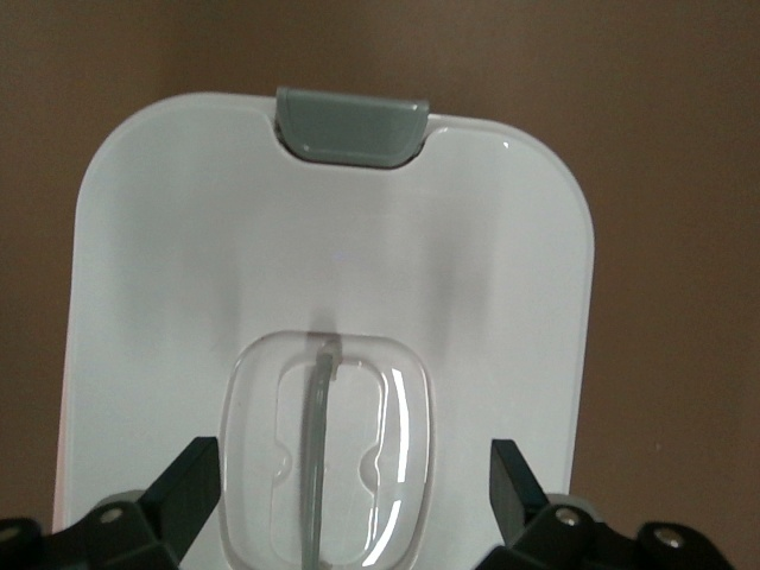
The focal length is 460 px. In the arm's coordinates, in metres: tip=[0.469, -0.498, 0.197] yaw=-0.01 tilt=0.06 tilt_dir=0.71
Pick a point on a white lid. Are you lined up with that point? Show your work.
White lid: pixel (222, 248)
Spot straight below the gripper: (357, 418)
Offset right in the picture ≈ -0.059 m
Offset up in the picture ≈ 0.080 m
Picture right, in the arm's axes = (cos(yaw), sin(yaw)) = (cos(-0.01), sin(-0.01)) = (1.000, -0.010)
Picture up, in the arm's axes = (-sin(yaw), cos(yaw)) = (0.010, 1.000)
Move = offset right × picture right + offset up × picture up = -0.059 × (1.000, -0.010) + 0.080 × (0.010, 1.000) = (-0.058, 0.081) m
New position = tip + move = (0.469, -0.498) + (-0.058, 0.081) = (0.411, -0.417) m
Length of the move = √((-0.058)² + 0.081²) = 0.100 m
Lined up (within 0.02 m)? 0.100 ≥ 0.02, so no
